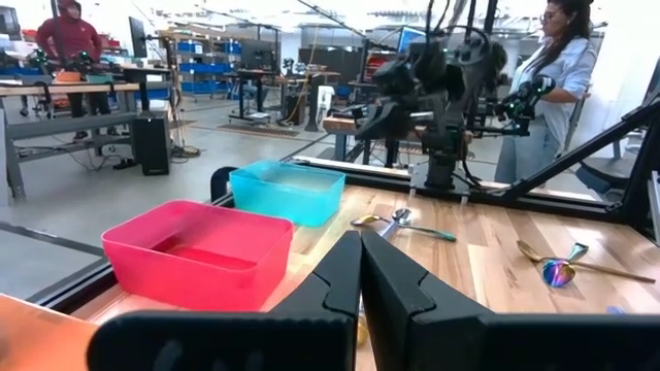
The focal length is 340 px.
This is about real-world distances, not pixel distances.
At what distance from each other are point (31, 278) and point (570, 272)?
2.261 meters

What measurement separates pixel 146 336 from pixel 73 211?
3.072m

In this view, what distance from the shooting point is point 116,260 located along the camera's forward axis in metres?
0.358

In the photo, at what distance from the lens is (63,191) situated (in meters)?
2.789

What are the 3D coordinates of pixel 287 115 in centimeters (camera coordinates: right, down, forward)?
(-68.6, -110.5, 509.3)

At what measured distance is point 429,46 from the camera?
0.525 m

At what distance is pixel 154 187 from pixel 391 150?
2225 mm

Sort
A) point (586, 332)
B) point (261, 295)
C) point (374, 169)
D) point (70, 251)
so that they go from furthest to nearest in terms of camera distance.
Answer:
point (70, 251) → point (374, 169) → point (261, 295) → point (586, 332)

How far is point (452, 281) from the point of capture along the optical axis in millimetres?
430

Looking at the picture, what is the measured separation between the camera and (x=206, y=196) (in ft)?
9.353

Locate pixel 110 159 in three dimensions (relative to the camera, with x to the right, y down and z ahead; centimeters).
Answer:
(-248.6, -32.9, 371.9)

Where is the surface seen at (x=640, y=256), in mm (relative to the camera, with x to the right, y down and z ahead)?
(487, 107, 522)

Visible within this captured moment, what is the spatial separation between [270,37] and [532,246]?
4824mm

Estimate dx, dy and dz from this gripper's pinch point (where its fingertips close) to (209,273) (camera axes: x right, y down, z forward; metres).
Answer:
(-0.133, 0.066, 0.225)

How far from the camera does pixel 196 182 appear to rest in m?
3.144

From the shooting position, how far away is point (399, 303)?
0.210 ft

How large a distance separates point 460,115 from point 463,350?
2.256ft

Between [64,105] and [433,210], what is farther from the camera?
[64,105]

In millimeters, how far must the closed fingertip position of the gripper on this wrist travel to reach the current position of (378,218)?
489

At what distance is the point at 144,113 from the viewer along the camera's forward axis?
337.4cm

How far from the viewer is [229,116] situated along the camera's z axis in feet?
17.421

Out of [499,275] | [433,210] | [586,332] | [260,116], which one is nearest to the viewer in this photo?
[586,332]

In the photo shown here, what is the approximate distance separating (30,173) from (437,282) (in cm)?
420.7

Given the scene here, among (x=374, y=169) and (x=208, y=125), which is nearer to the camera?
(x=374, y=169)

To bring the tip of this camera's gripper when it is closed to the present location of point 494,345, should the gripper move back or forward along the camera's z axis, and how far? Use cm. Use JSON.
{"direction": "back", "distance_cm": 7.3}

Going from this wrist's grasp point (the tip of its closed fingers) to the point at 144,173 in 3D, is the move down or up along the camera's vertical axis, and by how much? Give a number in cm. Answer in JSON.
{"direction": "up", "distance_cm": 16.9}

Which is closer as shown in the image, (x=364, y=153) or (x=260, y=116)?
(x=364, y=153)
